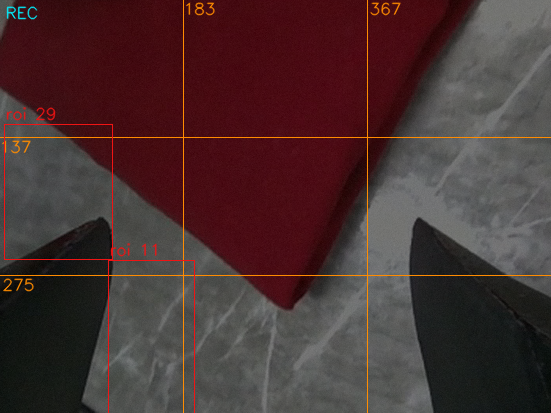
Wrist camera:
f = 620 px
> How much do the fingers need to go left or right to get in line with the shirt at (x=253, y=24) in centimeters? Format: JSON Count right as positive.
{"right_cm": -0.9}
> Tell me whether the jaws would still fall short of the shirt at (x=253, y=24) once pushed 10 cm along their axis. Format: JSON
{"result": true}
